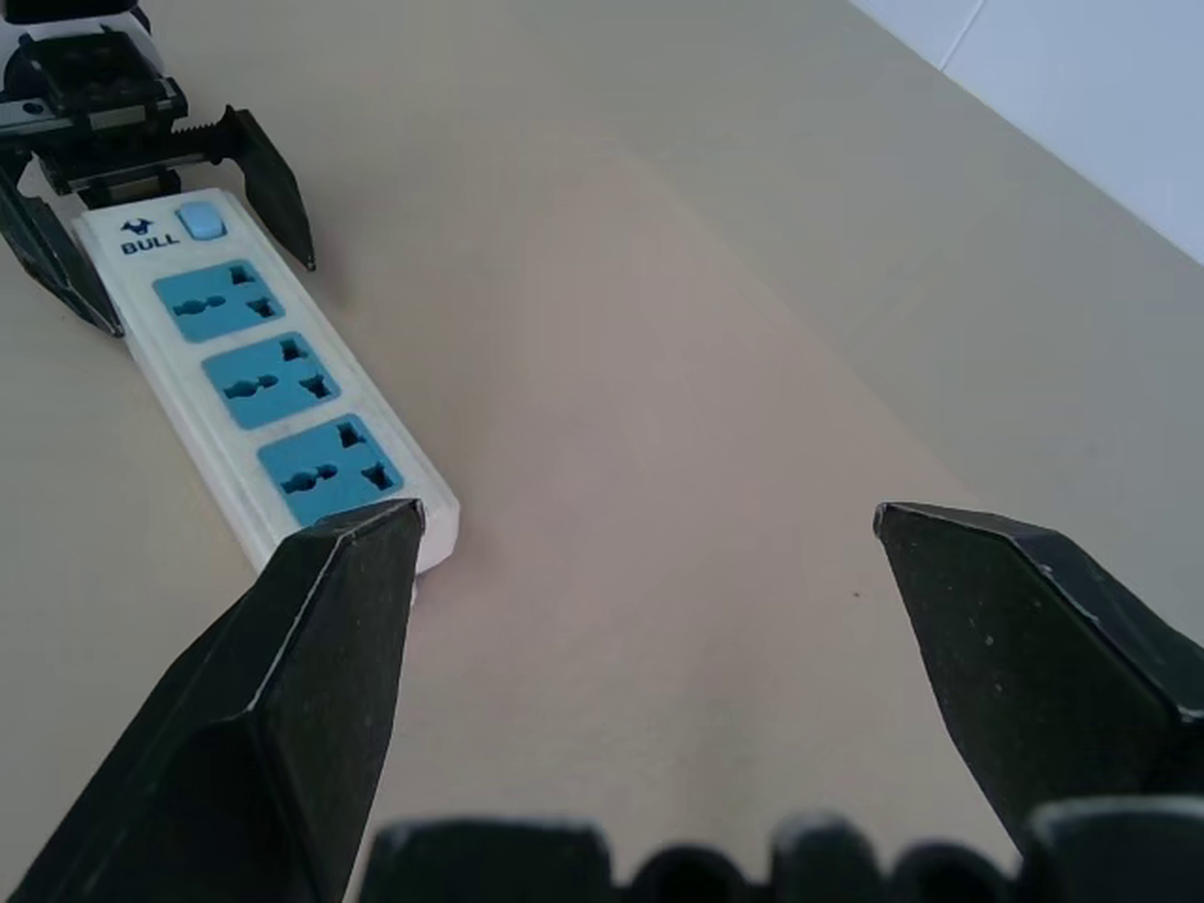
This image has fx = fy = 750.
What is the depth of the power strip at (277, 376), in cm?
23.8
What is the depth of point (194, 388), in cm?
22.9
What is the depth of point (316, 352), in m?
0.25
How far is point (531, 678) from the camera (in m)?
0.23
